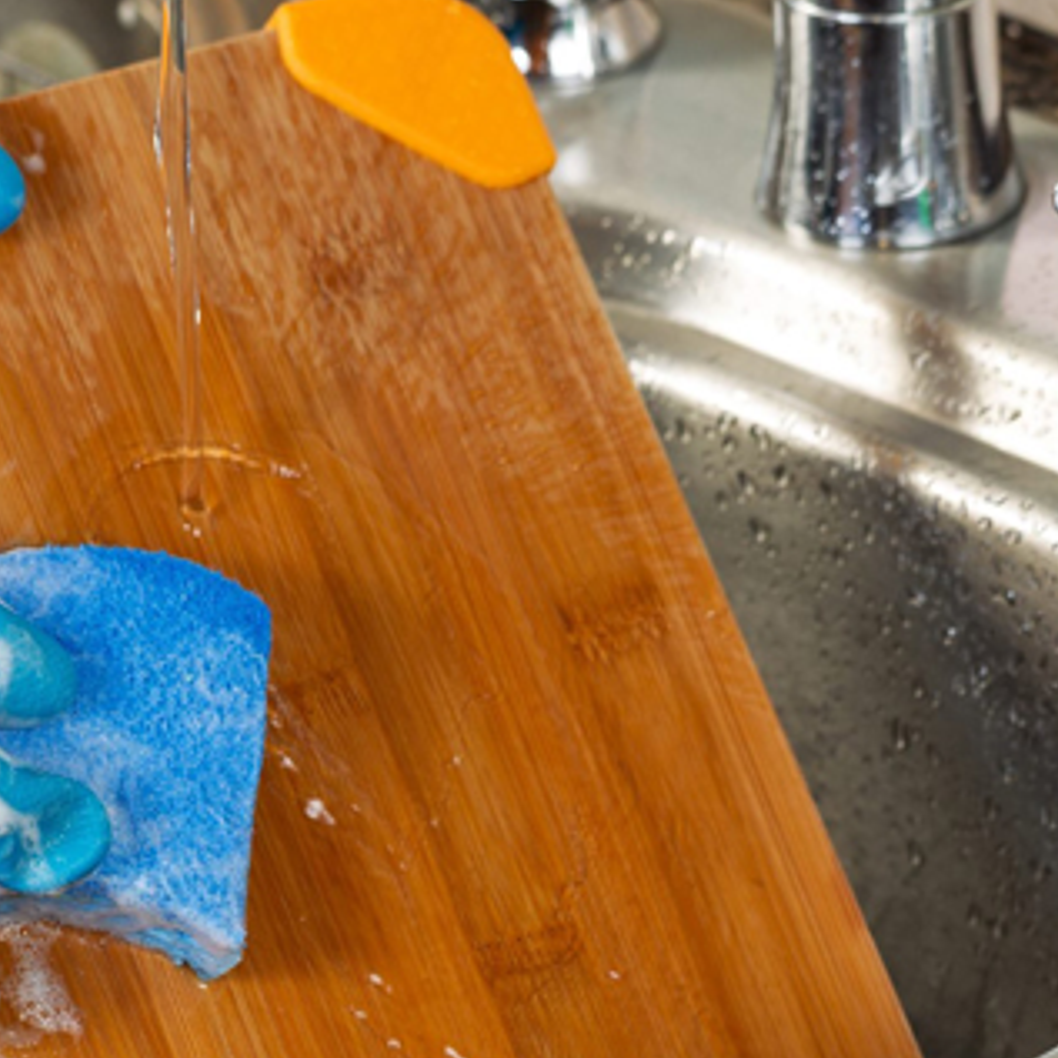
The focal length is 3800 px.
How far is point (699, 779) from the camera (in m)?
0.80
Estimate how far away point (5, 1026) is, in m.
0.75
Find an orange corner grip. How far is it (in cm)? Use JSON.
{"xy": [418, 78], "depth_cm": 81.7}
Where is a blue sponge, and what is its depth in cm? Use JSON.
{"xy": [135, 749], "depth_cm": 74.6}
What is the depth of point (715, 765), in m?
0.80
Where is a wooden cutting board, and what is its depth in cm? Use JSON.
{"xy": [412, 866], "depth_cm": 78.0}
